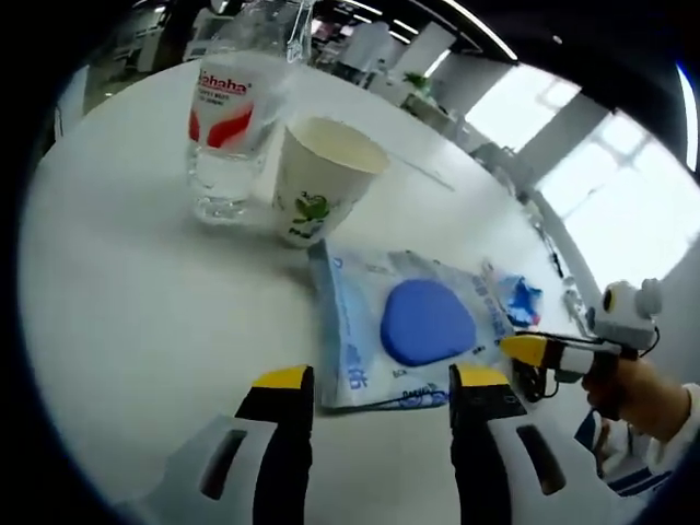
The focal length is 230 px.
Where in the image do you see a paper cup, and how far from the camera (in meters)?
(316, 181), 0.120 meters

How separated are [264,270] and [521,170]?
2.968 metres

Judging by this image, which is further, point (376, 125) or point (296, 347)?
point (376, 125)

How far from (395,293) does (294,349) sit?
0.090 m

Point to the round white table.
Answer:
[131, 295]

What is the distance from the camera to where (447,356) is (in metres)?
0.179

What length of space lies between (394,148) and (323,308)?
38.4 cm

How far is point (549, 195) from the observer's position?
196.5 cm

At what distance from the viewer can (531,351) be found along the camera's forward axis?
173 mm

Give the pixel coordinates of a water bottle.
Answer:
[232,115]

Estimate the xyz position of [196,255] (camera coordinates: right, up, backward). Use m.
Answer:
(-0.116, 0.010, -0.121)

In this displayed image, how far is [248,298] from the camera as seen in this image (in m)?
0.129

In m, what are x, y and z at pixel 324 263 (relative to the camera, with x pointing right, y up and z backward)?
(-0.032, 0.005, -0.153)

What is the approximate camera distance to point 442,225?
32.4cm

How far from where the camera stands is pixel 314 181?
120 mm

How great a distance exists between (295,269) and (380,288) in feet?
0.213

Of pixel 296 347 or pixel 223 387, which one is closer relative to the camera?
pixel 223 387

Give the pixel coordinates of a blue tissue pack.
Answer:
(515, 298)

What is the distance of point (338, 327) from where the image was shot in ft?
0.423

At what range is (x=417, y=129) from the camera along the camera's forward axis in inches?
26.39

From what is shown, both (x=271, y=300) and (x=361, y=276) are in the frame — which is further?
(x=361, y=276)
